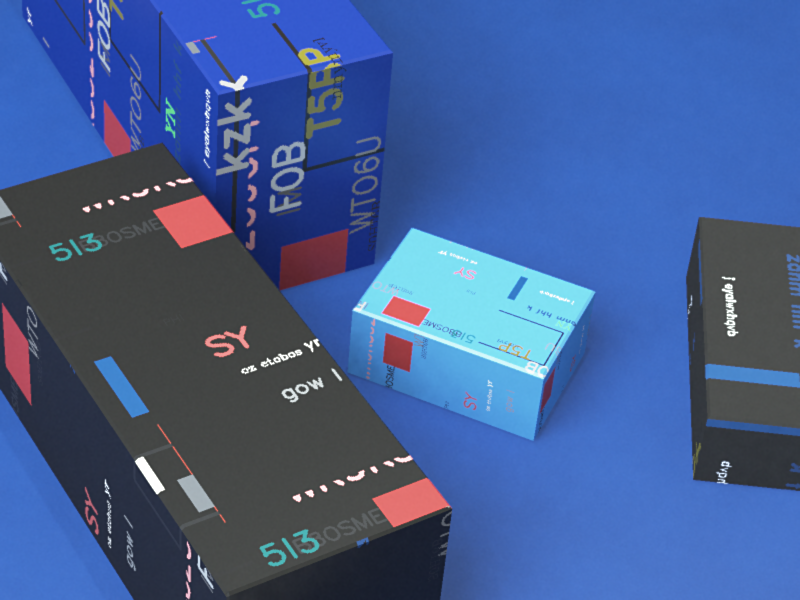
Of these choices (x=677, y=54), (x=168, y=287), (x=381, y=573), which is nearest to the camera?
(x=381, y=573)

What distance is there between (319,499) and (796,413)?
166 mm

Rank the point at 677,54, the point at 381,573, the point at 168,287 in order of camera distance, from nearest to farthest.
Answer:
the point at 381,573
the point at 168,287
the point at 677,54

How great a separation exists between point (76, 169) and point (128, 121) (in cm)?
7.8

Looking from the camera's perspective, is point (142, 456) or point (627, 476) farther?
point (627, 476)

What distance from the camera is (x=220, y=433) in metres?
0.609

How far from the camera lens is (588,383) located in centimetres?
72.2

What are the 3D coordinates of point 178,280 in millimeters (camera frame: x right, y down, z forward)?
(-65, -6, 654)

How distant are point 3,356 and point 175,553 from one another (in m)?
0.121

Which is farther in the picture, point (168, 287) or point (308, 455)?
point (168, 287)

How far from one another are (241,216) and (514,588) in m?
0.151

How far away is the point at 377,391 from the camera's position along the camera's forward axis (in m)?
0.712

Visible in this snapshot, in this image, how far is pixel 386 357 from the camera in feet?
2.313

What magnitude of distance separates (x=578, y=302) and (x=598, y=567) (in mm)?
91

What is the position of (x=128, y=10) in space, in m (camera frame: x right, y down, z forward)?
(-0.089, -0.095, 0.732)

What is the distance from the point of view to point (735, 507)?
686 millimetres

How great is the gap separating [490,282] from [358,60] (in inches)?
3.25

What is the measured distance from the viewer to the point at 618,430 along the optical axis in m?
0.707

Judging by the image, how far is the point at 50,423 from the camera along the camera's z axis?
661 mm

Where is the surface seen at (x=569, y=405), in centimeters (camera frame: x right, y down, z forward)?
(5.4, 3.4, 71.4)

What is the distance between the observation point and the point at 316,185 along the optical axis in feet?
2.362

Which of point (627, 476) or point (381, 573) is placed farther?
point (627, 476)

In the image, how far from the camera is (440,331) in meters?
0.693
